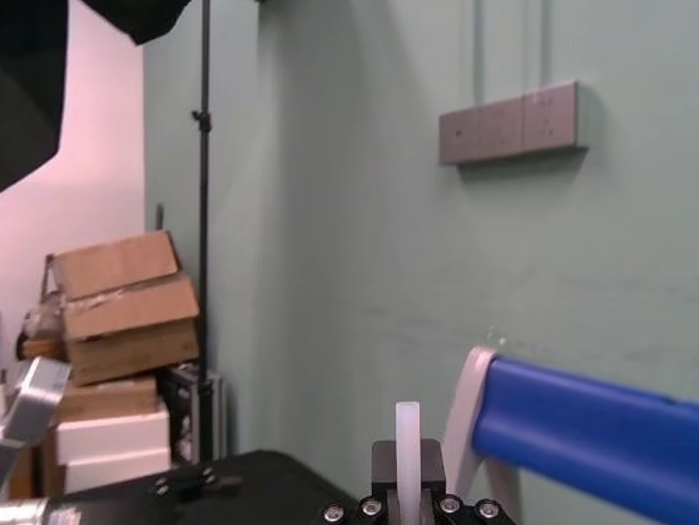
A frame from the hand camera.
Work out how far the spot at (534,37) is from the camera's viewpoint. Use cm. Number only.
80.8
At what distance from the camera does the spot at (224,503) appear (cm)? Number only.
73.5
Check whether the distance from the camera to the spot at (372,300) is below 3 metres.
yes
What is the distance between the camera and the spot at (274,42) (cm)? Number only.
147.7
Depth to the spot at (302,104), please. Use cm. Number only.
136.9
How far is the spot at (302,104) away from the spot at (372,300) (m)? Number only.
0.542
